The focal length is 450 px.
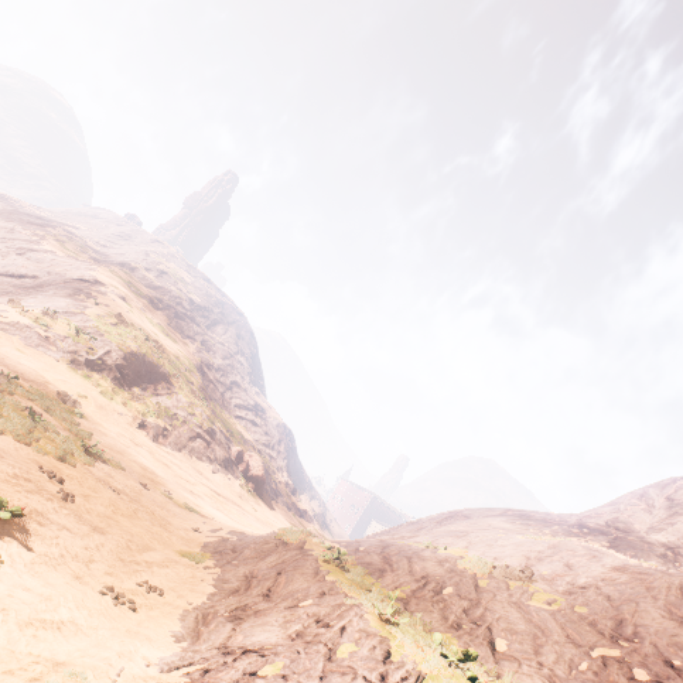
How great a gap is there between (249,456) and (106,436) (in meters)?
23.9

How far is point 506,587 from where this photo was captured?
12.7 metres

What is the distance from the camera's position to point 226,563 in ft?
41.3

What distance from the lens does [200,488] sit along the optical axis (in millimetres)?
26902

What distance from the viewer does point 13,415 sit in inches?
551

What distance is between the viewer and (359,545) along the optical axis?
53.7 feet

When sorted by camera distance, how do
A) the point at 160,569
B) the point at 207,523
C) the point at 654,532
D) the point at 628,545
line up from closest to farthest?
the point at 160,569, the point at 207,523, the point at 628,545, the point at 654,532

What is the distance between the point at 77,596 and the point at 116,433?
60.6 ft

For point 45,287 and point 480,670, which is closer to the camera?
point 480,670

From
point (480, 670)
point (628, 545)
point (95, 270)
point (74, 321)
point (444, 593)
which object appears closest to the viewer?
point (480, 670)

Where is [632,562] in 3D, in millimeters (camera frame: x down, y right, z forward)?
(7358, 9575, 15581)

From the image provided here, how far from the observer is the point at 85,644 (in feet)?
20.2

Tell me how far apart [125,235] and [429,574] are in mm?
80130

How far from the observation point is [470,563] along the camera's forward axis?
1370 centimetres

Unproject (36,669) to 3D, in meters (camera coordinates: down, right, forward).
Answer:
(4.02, -3.75, 5.17)

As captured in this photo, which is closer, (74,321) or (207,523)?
(207,523)

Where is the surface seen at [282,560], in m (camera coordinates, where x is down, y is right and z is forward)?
(6.28, -1.74, 12.66)

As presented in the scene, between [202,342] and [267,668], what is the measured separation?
60752 millimetres

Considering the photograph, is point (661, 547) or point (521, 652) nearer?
point (521, 652)

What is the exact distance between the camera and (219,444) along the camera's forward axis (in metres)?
39.8

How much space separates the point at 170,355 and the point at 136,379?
35.7 feet

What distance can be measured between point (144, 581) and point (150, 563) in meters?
1.39

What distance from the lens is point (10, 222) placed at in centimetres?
5363
